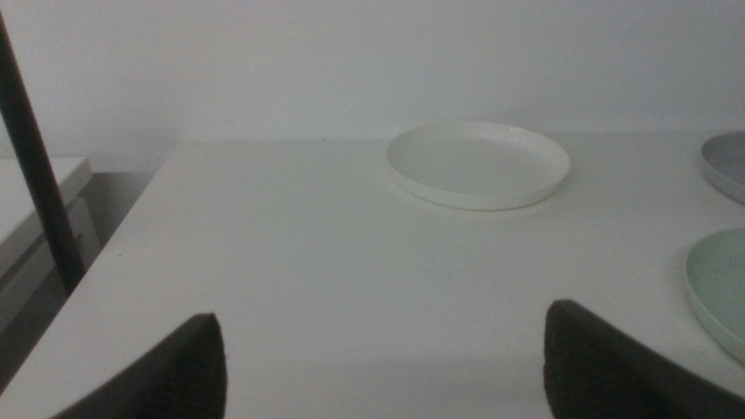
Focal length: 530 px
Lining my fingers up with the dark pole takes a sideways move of 26 cm to the left.
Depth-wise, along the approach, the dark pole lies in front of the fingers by 29 cm.
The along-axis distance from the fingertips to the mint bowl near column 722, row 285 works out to 23 cm.
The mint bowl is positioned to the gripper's right.
